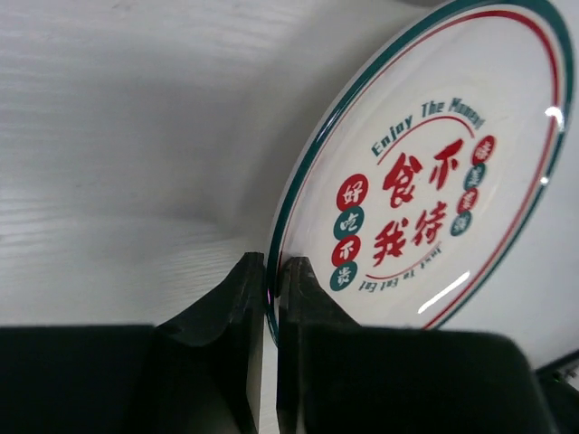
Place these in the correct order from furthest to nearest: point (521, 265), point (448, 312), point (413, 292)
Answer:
point (521, 265)
point (448, 312)
point (413, 292)

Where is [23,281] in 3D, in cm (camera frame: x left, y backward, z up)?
(9.2, -12.2, -2.1)

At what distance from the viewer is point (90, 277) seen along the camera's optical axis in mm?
132

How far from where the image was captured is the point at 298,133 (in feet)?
0.463

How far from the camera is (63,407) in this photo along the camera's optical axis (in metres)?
0.029

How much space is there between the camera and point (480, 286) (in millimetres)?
258

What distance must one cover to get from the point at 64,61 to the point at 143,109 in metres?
0.024

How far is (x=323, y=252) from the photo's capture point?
0.553 ft

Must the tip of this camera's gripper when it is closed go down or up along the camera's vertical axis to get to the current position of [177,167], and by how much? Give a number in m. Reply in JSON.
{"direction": "up", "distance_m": 0.037}

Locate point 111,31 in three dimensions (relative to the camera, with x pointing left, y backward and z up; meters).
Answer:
(0.050, -0.100, 0.055)

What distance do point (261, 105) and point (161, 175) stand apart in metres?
0.044

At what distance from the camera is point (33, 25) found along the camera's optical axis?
92 mm

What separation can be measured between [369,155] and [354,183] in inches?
0.56

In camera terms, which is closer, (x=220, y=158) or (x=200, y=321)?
(x=200, y=321)

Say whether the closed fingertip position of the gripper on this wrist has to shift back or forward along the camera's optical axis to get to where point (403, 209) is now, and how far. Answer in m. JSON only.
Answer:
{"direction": "forward", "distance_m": 0.033}

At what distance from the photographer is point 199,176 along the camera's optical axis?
0.432 ft

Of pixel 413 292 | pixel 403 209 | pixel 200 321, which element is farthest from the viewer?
pixel 413 292

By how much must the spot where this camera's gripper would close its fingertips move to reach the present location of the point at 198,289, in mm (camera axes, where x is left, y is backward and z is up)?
(33, -7, -13)

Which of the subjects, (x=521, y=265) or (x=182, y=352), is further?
(x=521, y=265)

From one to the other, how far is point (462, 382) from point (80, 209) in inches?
4.90

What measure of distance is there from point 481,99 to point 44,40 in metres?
0.176

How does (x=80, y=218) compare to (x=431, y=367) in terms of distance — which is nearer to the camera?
(x=431, y=367)

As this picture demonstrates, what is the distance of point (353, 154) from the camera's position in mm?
149

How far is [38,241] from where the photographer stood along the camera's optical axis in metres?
0.118

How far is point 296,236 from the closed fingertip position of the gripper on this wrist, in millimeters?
16

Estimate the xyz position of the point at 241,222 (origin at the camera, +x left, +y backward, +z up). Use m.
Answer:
(0.019, -0.149, 0.000)

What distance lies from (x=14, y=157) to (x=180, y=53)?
2.32 inches
